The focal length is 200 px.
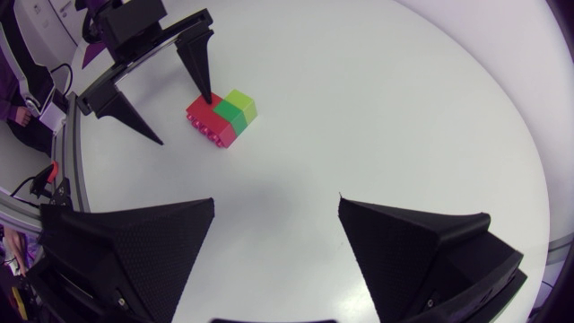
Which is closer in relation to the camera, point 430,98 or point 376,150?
point 376,150

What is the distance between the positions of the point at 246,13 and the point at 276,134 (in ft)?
1.019

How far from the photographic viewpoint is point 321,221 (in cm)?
19.5

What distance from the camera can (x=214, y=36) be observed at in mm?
334

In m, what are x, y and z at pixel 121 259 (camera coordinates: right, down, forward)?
(-0.044, 0.031, 0.038)

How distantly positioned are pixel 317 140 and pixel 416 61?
265 millimetres

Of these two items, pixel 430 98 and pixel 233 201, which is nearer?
pixel 233 201

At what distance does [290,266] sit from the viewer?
0.178 m

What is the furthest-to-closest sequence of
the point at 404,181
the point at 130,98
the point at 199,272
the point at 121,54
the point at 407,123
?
the point at 130,98
the point at 407,123
the point at 404,181
the point at 199,272
the point at 121,54

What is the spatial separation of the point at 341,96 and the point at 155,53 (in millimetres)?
227

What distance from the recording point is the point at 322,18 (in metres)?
0.342

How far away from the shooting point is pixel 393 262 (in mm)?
59

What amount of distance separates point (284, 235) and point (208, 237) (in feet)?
0.263

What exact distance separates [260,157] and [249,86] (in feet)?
0.352

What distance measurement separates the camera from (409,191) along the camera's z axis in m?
0.199

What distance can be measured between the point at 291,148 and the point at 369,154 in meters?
0.091

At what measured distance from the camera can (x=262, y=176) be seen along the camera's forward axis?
0.714 ft

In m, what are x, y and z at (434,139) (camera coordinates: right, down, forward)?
(0.215, -0.016, 0.223)

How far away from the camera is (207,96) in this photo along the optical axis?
212 mm

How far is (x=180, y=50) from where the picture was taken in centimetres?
17.2

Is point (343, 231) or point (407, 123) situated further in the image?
point (407, 123)

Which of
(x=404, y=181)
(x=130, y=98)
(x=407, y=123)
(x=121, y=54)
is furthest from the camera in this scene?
(x=130, y=98)

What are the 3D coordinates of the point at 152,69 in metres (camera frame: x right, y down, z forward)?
(-0.240, -0.155, 0.311)
